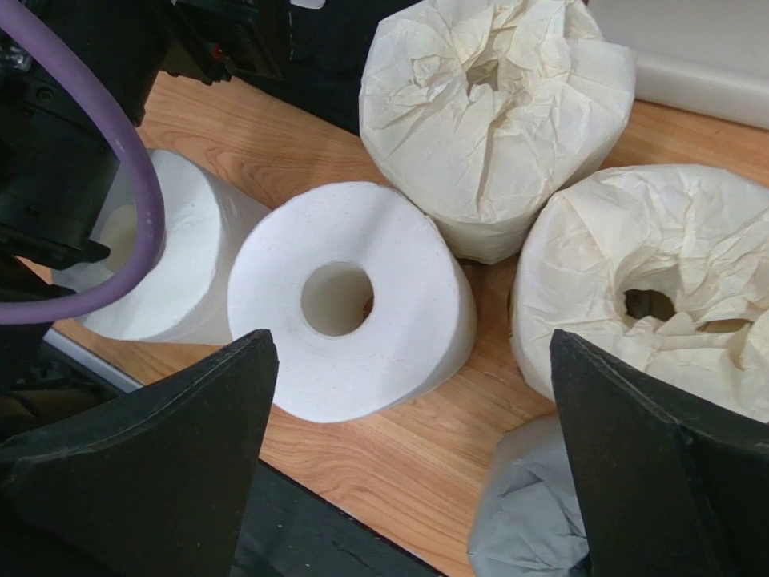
[request] If a plate must go to the left of both the grey roll seen at (528, 517) and the white roll seen at (347, 301) in the image, which one must it go beside, the white roll seen at (347, 301) or the grey roll seen at (528, 517)?
[reply] The white roll
[request] To carry the cream roll seen at (666, 281) over to the grey roll seen at (528, 517), should the arm head toward the right side of the frame?
[reply] No
[request] From the camera's view, would pushing the cream roll seen at (666, 281) on its left side make it slide toward the white roll seen at (347, 301)?
[reply] No
